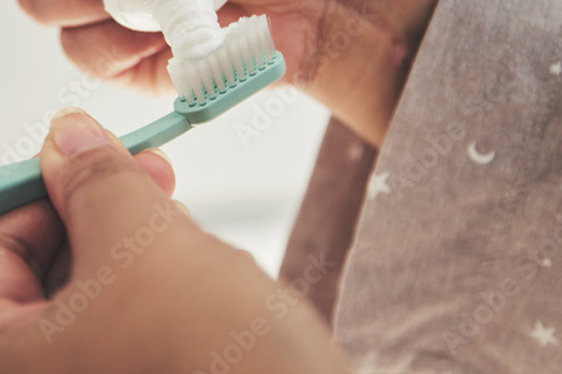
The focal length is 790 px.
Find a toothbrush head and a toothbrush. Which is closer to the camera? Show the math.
Toothbrush head: pixel (226, 71), depth ~ 20.3 cm
Toothbrush: pixel (26, 177), depth ~ 18.1 cm
Compare the depths: 18.1 < 20.3
Closer to the camera: toothbrush
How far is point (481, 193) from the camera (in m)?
0.234
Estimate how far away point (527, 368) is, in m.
0.238
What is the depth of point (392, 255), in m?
0.244
